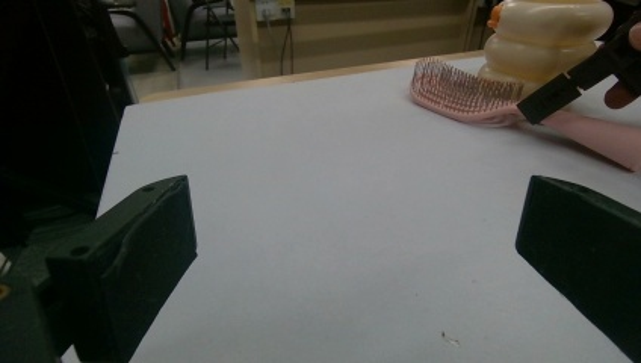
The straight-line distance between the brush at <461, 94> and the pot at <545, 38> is 86 millimeters.
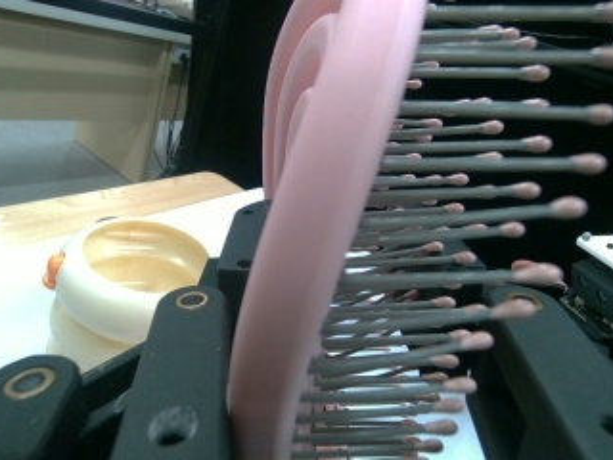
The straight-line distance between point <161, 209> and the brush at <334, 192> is 509 millimeters.
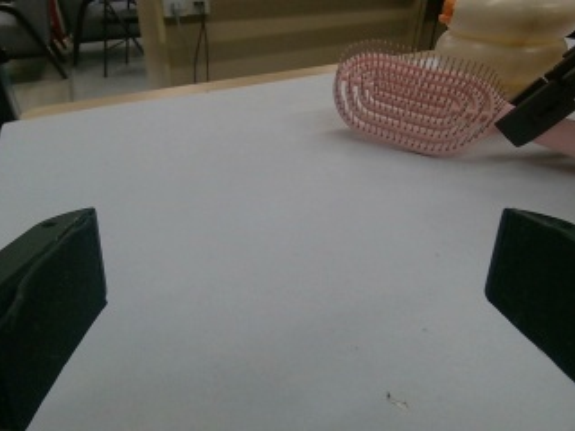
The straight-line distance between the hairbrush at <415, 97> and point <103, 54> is 3814 millimeters.
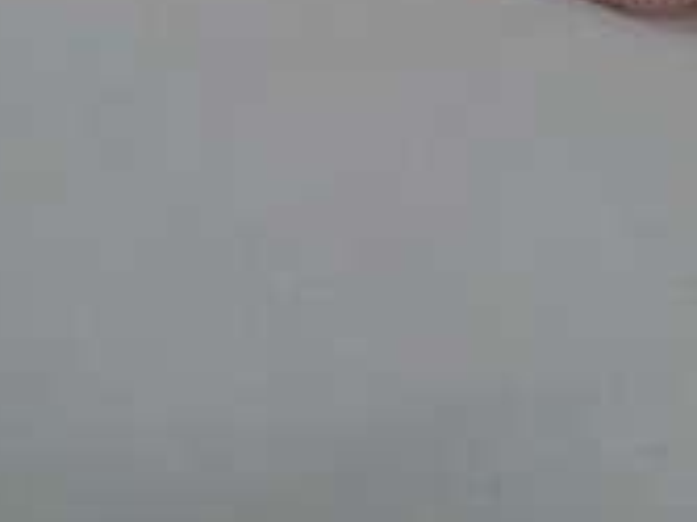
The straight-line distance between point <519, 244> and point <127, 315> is 95 millimeters.
